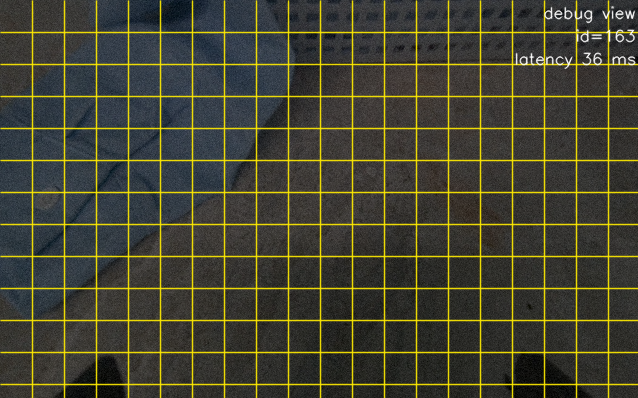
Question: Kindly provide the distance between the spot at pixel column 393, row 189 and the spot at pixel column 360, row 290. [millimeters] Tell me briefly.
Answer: 54mm or so.

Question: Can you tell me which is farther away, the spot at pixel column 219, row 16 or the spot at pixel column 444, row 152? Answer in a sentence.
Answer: The spot at pixel column 444, row 152 is further away.

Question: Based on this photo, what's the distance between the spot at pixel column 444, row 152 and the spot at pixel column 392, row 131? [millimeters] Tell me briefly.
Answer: approx 30mm

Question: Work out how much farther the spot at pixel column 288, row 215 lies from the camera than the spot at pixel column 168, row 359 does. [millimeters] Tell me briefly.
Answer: Around 33mm, I think.

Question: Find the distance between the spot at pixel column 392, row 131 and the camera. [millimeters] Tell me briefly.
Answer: 233mm.

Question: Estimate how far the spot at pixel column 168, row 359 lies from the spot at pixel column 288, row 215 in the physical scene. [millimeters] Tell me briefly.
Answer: Somewhere around 77mm.

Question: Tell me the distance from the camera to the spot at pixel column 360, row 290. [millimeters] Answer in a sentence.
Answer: The spot at pixel column 360, row 290 sits about 189mm away.

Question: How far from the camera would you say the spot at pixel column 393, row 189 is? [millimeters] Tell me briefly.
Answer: Somewhere near 215mm.

